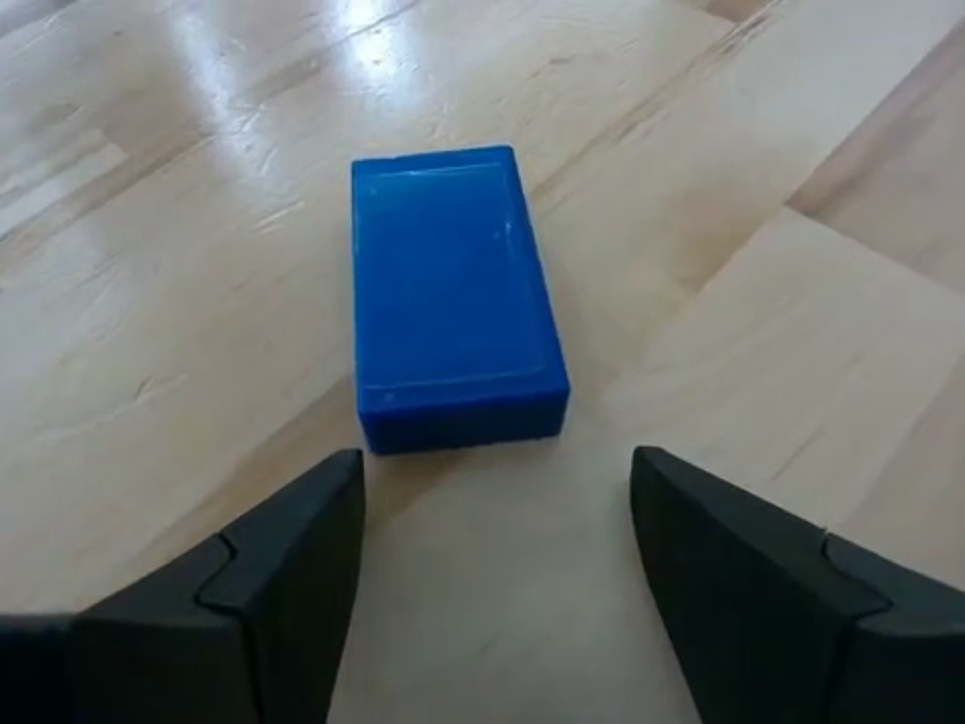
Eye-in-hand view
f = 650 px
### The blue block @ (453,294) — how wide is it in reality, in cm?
3.4 cm

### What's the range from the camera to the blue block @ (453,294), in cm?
11.4 cm

